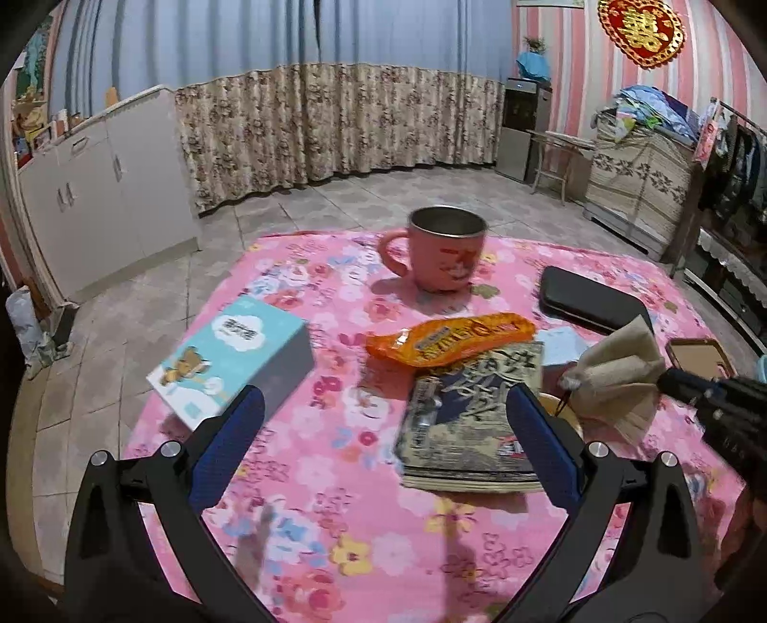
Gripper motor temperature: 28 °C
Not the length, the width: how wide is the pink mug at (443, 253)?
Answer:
8.2 cm
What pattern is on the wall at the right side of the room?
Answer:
The wall has vertical pink and white stripes.
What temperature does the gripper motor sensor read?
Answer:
28 °C
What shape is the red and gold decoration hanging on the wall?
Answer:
It is shaped like a heart.
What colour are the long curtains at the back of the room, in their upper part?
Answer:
Light blue
